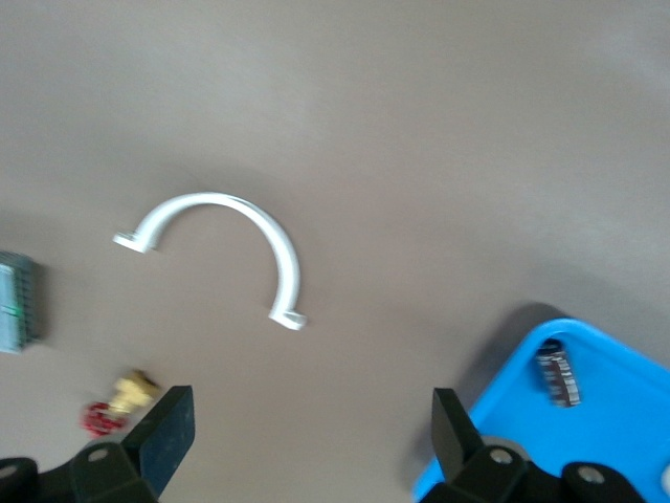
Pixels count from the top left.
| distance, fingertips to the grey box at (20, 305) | 41 cm |
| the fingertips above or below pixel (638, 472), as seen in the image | above |
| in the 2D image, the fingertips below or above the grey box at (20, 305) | below |
